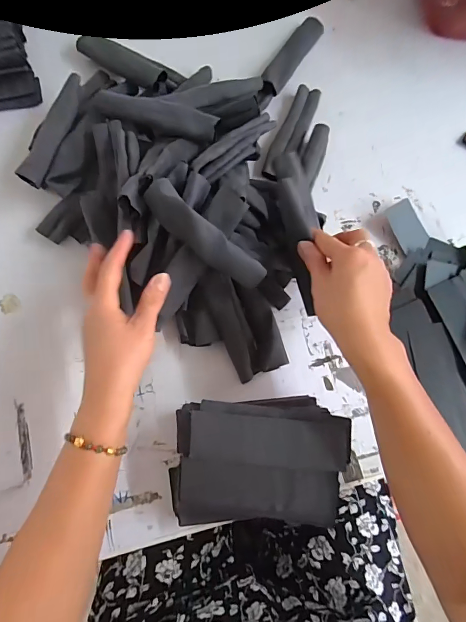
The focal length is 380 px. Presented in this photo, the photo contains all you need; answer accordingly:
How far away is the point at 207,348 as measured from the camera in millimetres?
448

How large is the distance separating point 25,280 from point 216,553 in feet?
1.359

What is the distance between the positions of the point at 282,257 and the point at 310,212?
2.48 inches

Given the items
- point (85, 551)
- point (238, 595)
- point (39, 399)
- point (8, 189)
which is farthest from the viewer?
point (8, 189)

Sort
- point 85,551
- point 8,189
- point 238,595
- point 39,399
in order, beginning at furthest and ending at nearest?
1. point 8,189
2. point 39,399
3. point 238,595
4. point 85,551

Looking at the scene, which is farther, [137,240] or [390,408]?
[137,240]

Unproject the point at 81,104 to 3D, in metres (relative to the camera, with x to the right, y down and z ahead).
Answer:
(-0.191, -0.261, 0.475)

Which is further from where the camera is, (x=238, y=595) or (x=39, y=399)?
(x=39, y=399)

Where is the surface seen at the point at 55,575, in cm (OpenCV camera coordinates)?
(-13.4, 19.9, 28.2)

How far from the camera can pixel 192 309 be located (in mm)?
430

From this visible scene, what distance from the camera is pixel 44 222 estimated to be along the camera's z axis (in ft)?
1.533

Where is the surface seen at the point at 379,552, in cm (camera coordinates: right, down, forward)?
(18.1, 29.7, 46.1)

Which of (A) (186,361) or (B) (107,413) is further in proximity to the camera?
(A) (186,361)

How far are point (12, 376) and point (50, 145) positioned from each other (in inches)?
11.15

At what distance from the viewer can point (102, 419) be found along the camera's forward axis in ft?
1.037

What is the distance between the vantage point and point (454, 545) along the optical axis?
30.3 centimetres

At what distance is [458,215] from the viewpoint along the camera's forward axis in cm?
50.8

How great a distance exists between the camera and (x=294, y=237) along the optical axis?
0.411 m

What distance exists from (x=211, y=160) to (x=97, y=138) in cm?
15.0

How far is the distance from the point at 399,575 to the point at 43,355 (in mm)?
508

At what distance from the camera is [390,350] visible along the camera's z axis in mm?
332

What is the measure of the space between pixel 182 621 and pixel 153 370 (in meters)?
0.248

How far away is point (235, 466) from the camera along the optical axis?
366 millimetres
